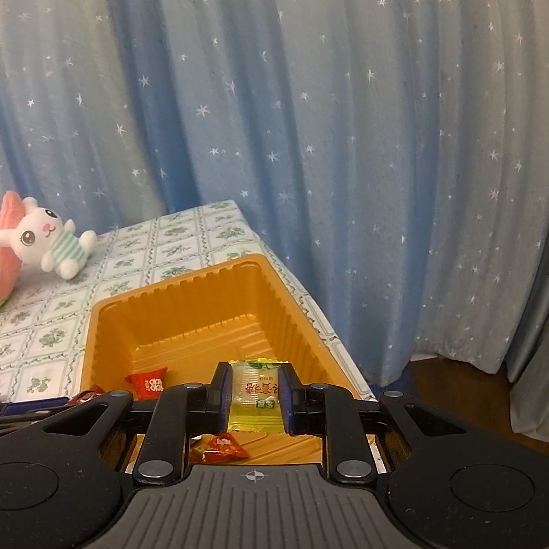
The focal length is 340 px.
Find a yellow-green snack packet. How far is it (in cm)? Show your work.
Pixel: (254, 396)
Edges: (255, 431), (256, 359)
Span in pixels = √((256 − 255)² + (431 − 359)²) = 72 px
True span ≈ 2.9 cm
Depth = focal length × true span / span in pixels = 340 × 2.9 / 72 = 13.7 cm
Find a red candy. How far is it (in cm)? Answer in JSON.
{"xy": [148, 384], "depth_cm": 30.6}
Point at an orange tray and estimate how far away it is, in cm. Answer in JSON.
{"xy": [228, 311], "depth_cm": 40.4}
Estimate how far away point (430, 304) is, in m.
1.027
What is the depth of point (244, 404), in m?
0.125
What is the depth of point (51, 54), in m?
0.569
